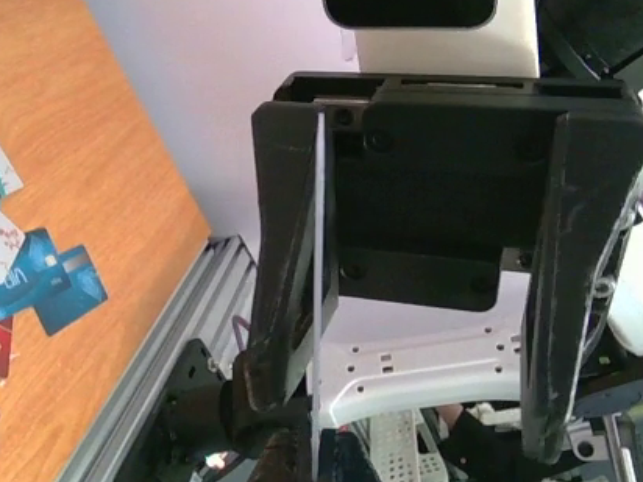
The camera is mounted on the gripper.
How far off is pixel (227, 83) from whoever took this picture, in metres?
Pixel (227, 83) sits about 0.72 m away.
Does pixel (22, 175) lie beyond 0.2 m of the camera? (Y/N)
Y
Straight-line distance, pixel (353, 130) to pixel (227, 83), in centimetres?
I'd say 58 cm.
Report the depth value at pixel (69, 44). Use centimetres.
About 60 cm from the camera.
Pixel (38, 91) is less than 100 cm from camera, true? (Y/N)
Y
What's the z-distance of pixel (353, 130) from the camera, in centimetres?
It's 17 cm away.
